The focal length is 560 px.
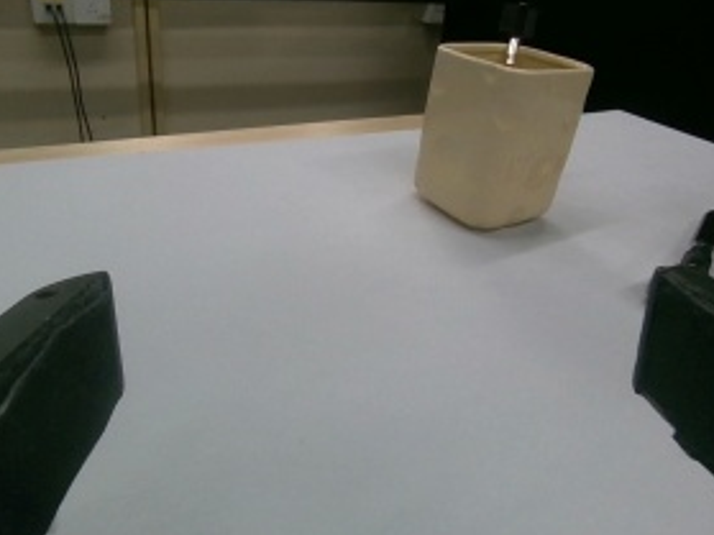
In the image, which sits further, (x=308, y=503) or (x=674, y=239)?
(x=674, y=239)

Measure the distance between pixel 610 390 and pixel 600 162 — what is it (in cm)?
33.5

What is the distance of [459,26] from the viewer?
1.38m

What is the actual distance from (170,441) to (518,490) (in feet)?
0.42

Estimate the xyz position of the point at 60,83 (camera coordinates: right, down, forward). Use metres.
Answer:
(-0.721, -0.448, 1.284)

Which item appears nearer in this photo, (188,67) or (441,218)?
(441,218)

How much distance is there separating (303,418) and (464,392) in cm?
7.2

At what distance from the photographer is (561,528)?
195 mm

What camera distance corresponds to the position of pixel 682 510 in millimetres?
208

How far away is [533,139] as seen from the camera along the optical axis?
0.34m

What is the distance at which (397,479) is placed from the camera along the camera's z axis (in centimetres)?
20.1

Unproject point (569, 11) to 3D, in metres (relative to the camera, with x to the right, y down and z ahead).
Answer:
(0.411, -0.498, 1.089)

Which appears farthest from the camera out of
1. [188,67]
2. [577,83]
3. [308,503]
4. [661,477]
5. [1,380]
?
[188,67]

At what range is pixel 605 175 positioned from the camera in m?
0.51

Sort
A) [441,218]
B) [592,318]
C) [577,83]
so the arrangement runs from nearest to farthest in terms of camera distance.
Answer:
[592,318] < [577,83] < [441,218]

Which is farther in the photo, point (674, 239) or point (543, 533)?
point (674, 239)

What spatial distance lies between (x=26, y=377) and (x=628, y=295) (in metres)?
0.33

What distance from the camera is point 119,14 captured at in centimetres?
129.2

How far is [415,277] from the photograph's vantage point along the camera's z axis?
31.9 centimetres

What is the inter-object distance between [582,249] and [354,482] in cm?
24.8

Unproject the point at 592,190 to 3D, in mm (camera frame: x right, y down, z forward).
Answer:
(195, -64, 471)

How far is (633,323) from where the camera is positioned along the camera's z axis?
1.011 ft

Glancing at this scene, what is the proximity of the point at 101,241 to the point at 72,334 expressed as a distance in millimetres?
256
